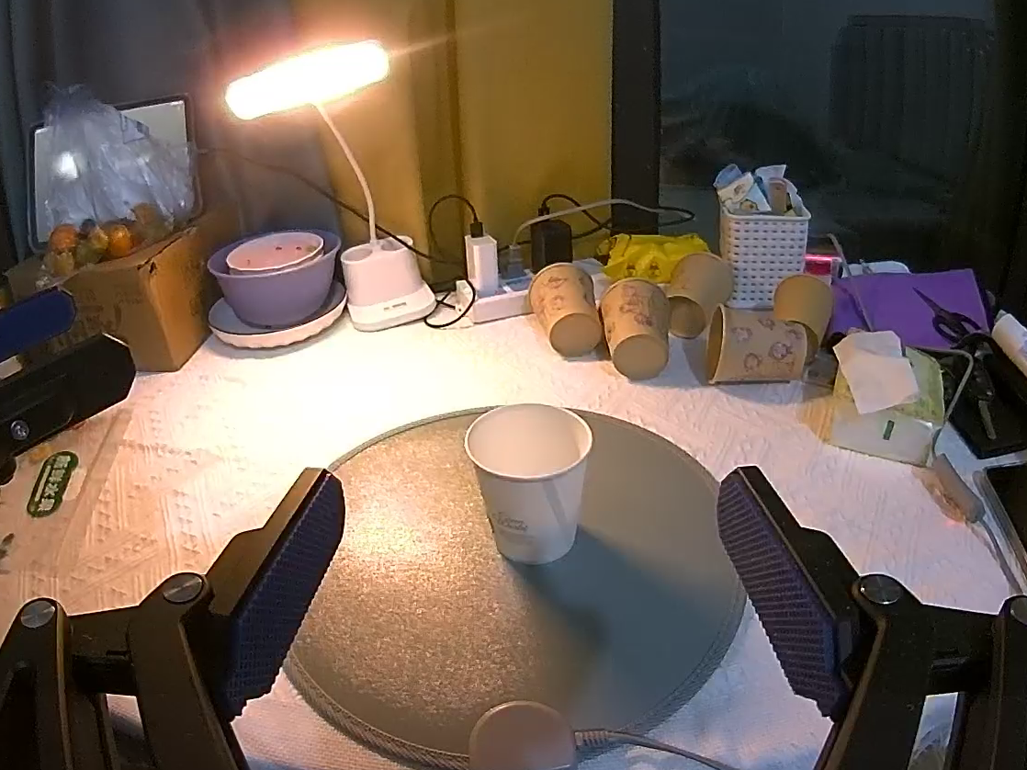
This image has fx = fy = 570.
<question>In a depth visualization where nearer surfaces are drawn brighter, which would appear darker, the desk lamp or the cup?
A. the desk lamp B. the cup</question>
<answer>A</answer>
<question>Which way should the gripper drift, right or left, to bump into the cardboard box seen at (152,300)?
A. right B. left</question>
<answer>B</answer>
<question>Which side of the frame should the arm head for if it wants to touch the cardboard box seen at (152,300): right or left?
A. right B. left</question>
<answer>B</answer>
